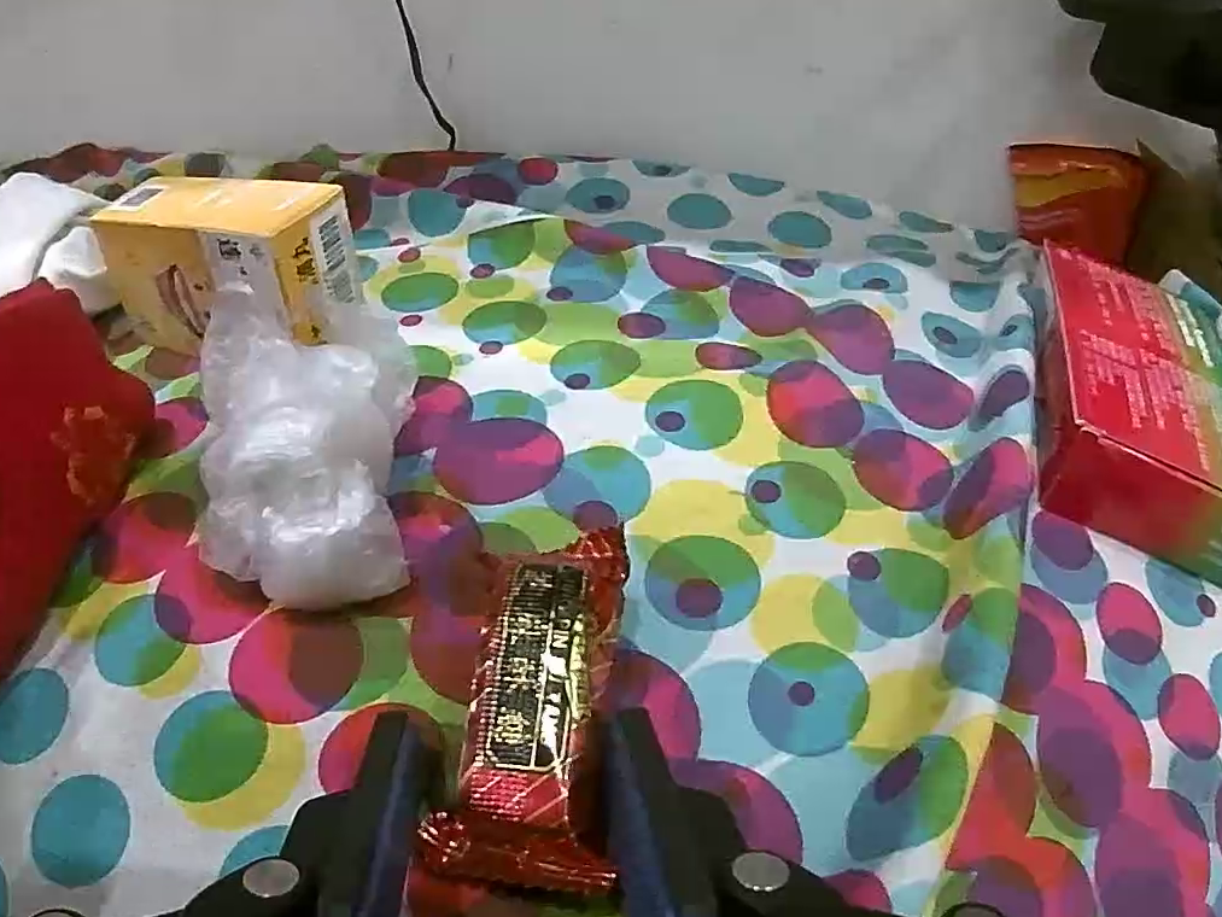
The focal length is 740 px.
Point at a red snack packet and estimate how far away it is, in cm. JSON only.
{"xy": [521, 824], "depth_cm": 10.5}
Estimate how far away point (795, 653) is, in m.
0.136
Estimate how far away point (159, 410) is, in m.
0.200
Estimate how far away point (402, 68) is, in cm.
25.6
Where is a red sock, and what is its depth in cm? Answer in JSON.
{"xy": [33, 421], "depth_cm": 14.4}
